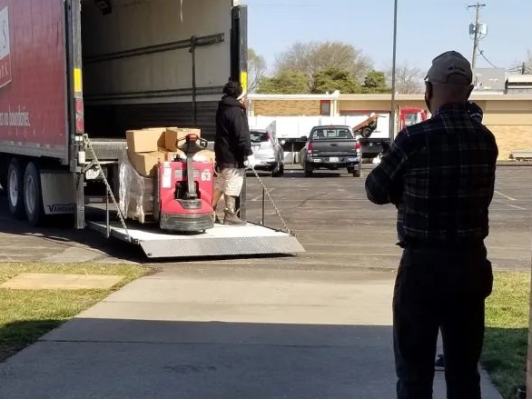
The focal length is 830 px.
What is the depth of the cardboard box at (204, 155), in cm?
1132.0
